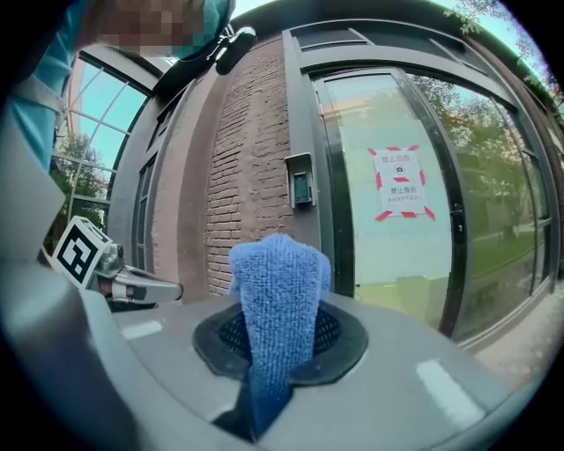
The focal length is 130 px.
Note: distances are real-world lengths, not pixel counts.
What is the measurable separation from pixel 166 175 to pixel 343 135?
1.59 m

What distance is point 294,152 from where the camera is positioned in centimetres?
69.4

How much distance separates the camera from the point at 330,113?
0.81 metres

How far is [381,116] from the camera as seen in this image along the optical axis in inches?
26.10

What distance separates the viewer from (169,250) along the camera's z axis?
0.88m

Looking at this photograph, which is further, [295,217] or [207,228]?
[207,228]

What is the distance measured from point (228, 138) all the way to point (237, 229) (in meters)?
0.86

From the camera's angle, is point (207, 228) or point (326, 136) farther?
point (207, 228)

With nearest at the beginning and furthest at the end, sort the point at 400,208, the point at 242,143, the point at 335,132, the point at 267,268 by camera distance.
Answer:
the point at 267,268 → the point at 400,208 → the point at 335,132 → the point at 242,143

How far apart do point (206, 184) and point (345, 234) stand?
1188 mm

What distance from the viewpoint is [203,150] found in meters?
1.06

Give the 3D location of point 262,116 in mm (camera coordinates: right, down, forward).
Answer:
(-184, -921, 972)

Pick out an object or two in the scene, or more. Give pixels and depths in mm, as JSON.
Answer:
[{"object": "red-and-white notice", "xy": [401, 184], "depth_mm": 609}]

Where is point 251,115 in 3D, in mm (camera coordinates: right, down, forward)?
(-293, -985, 1017)

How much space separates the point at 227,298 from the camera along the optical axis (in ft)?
0.24

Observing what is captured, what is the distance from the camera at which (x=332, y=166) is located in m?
0.78

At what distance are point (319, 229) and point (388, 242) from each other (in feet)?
1.37

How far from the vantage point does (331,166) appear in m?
0.78
